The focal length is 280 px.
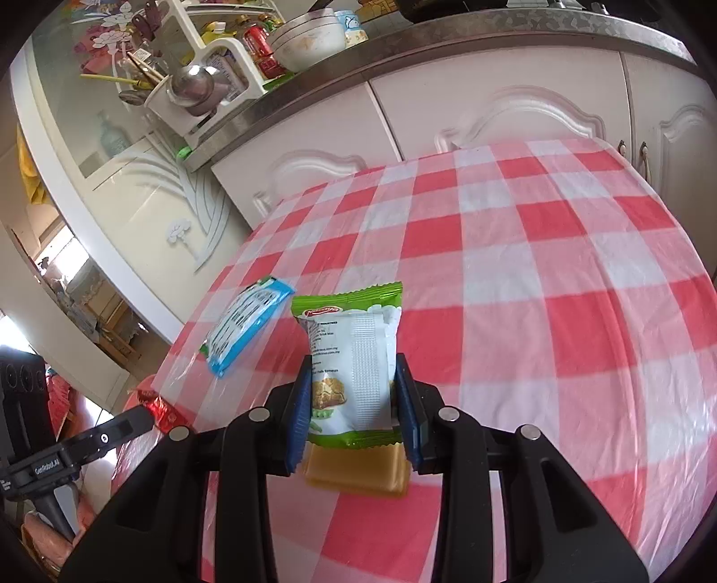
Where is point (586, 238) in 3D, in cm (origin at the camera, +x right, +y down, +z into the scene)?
(17.8, -4.1, 15.2)

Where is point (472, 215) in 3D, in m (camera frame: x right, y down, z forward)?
(0.109, -0.071, 0.230)

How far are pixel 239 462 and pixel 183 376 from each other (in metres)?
0.268

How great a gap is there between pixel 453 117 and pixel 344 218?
0.729ft

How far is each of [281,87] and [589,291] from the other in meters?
0.458

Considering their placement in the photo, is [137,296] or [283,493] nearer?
[283,493]

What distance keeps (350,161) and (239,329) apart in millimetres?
335

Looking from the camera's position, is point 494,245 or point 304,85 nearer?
point 494,245

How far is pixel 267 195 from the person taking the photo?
0.534 m

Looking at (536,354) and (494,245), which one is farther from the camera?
(494,245)

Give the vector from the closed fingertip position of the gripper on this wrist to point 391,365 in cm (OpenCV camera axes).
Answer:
(1.3, -0.8, -2.4)

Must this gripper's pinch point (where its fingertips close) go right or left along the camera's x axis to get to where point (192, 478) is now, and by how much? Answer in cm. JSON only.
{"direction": "left", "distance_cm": 4.5}

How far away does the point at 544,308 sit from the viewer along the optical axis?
140 millimetres

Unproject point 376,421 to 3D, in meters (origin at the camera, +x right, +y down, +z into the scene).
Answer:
(0.009, 0.051, 0.101)

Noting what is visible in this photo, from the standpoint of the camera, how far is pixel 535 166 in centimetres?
24.0

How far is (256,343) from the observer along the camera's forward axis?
9.47 inches

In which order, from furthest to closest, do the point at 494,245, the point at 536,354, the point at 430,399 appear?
the point at 494,245 → the point at 536,354 → the point at 430,399

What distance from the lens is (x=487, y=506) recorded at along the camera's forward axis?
1.63 inches

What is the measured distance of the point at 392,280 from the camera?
218 mm

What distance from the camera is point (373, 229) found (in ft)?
0.936

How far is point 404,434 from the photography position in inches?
3.33

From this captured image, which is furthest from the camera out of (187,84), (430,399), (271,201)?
(271,201)

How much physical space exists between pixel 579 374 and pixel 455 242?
0.477ft

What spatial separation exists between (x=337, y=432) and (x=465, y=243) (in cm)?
17.6

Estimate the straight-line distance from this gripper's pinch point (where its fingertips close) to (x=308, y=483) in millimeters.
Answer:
79

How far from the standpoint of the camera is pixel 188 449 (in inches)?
2.25

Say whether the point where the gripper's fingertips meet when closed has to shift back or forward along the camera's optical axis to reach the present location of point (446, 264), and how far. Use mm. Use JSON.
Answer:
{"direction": "forward", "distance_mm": 75}
